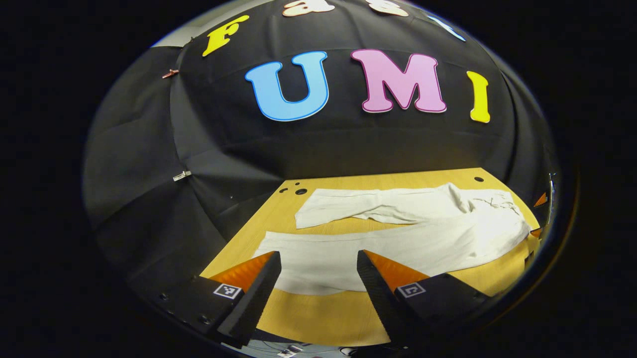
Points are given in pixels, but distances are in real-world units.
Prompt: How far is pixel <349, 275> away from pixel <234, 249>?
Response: 34.4 cm

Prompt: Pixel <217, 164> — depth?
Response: 70.8 cm

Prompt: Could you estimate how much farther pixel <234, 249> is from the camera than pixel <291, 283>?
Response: 12.1 cm

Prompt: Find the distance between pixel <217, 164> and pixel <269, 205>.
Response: 39.1 cm

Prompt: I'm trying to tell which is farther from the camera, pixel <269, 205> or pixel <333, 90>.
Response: pixel <269, 205>

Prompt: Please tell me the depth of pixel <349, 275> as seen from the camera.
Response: 27.5 cm

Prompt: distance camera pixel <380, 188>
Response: 59.3 cm

